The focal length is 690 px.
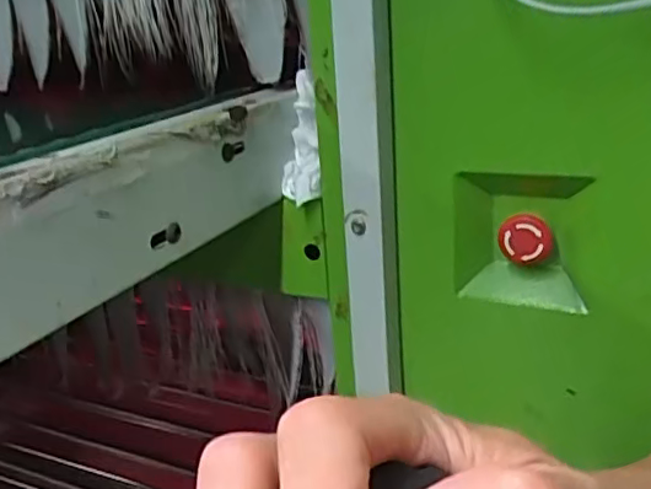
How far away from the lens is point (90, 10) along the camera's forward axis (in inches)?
25.39

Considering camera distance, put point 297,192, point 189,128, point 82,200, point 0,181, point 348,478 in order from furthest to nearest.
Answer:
point 297,192
point 189,128
point 82,200
point 0,181
point 348,478

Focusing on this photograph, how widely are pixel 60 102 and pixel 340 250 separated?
0.334 metres

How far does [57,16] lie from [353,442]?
634 millimetres

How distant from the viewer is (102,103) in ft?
2.266

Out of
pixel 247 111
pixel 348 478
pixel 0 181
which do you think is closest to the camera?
pixel 348 478

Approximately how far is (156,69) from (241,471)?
0.524 meters

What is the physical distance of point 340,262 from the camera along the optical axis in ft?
1.906

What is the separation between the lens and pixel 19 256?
1.124ft

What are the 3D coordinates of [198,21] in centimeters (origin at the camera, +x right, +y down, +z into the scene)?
(-10.7, -18.8, 58.6)

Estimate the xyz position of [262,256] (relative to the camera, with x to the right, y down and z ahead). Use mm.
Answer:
(-51, 9, 555)

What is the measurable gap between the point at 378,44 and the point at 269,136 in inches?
4.33

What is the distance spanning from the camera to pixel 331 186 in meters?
0.573

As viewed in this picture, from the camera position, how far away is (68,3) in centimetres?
65.2

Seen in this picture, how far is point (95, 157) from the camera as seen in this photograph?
38.4cm

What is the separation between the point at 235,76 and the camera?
2.135ft

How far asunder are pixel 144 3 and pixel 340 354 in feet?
1.132

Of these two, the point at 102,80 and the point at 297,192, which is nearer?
the point at 297,192

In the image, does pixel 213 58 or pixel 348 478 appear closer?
pixel 348 478

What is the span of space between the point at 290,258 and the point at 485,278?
159 millimetres

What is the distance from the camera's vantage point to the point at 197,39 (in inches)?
23.47

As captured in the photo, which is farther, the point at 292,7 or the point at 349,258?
the point at 292,7

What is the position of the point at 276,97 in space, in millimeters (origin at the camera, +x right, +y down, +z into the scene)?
(-39, -119, 564)
